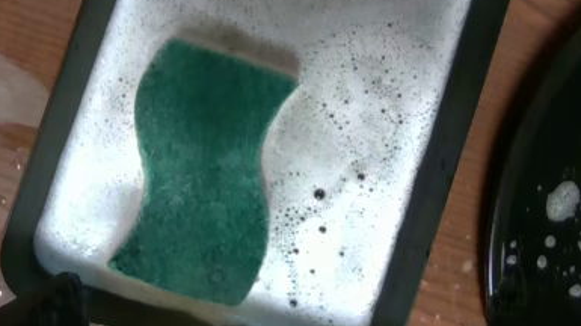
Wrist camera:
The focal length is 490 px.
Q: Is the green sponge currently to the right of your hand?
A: No
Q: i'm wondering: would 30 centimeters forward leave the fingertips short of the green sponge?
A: No
